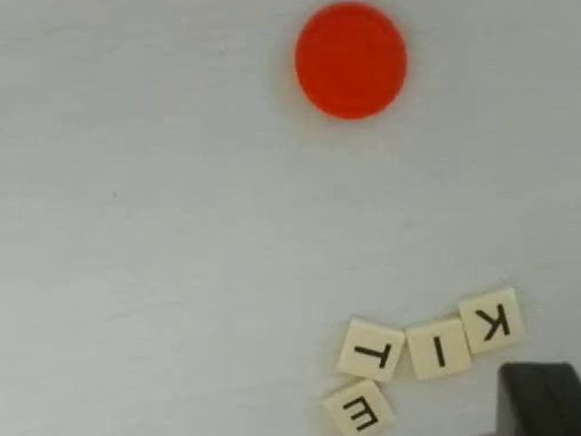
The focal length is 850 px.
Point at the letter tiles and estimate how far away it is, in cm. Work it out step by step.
Location: (438, 347)
Edges: (408, 356), (466, 341)
Size in pixels = sqrt((466 - 408)**2 + (356 - 341)**2) = 60 px
Real size ~ 2.0 cm
Distance from the camera = focal length * real size / size in pixels = 850 * 2.0 / 60 = 28.3 cm
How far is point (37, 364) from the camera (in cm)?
28.0
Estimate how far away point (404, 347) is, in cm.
28.4
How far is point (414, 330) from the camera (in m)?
0.280
